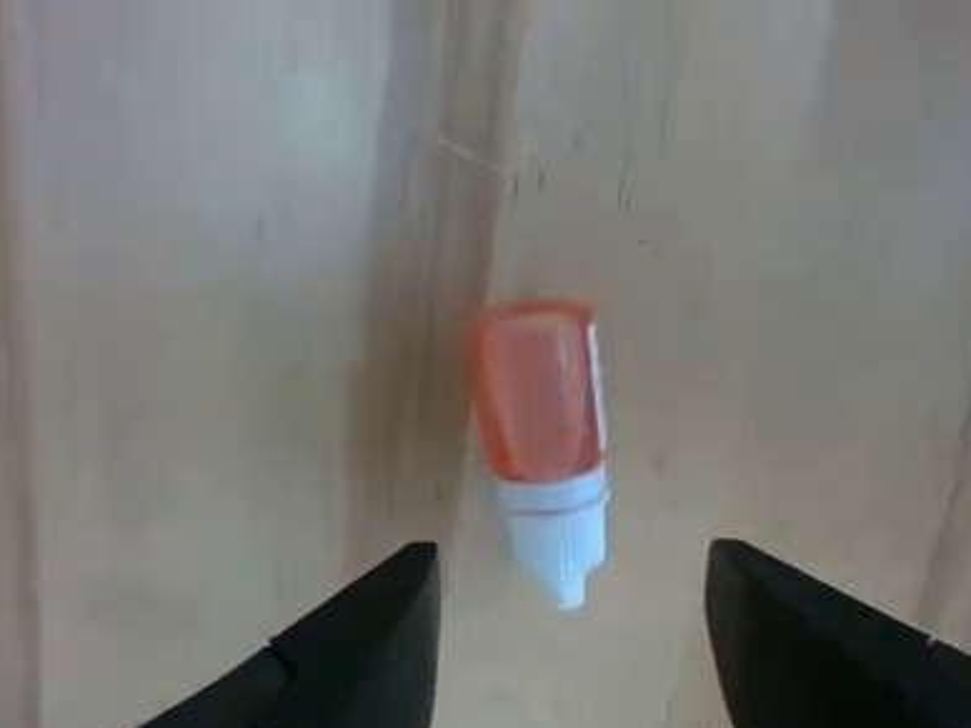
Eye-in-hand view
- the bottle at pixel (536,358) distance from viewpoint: 12 centimeters
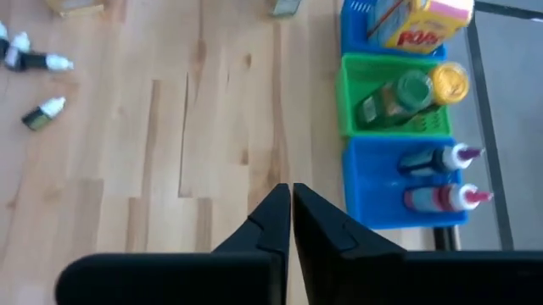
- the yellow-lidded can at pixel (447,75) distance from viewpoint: 32 centimeters
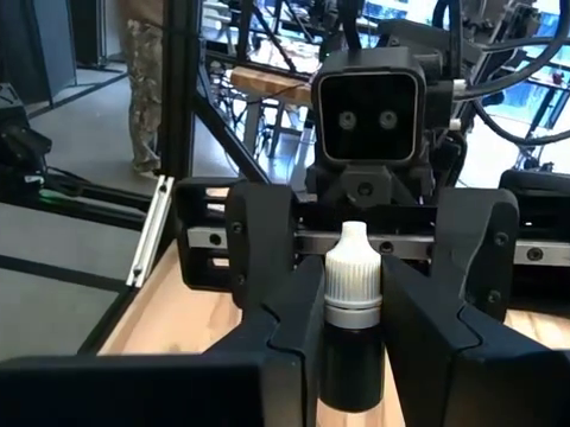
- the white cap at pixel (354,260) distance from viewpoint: 9 centimeters
